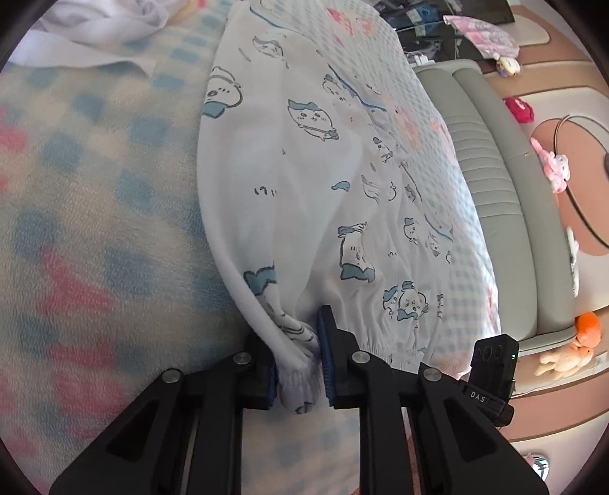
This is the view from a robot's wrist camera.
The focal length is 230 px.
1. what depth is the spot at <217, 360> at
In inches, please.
3 in
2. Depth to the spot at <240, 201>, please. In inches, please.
4 in
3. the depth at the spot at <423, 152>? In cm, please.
48 cm
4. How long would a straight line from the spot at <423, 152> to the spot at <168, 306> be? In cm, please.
60 cm
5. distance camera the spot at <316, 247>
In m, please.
0.12 m
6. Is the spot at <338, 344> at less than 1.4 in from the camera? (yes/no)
No
